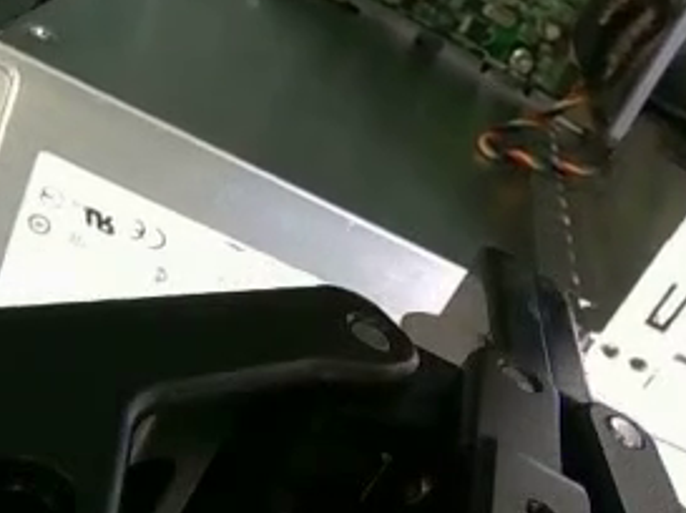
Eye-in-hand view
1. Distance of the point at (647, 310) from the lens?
7.9 inches or so.
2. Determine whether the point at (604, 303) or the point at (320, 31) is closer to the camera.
The point at (604, 303) is in front.
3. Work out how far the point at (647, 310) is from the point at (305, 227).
About 3.0 inches apart.
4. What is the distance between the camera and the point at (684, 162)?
About 8.2 inches from the camera.
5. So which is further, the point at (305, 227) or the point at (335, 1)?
The farther one is the point at (335, 1).
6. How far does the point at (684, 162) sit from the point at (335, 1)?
~6.5 inches
